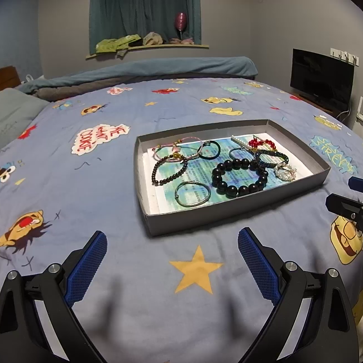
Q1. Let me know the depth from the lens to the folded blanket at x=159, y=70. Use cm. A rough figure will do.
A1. approx. 99 cm

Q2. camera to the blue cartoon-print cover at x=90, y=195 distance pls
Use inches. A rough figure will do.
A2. approx. 9 in

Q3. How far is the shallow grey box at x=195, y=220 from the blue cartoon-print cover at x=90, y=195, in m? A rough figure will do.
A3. approx. 0.16 m

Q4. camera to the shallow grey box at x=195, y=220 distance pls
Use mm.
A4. approx. 177 mm

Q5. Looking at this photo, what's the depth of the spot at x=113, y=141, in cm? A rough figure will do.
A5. approx. 36 cm

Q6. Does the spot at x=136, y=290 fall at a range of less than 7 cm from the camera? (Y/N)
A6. N

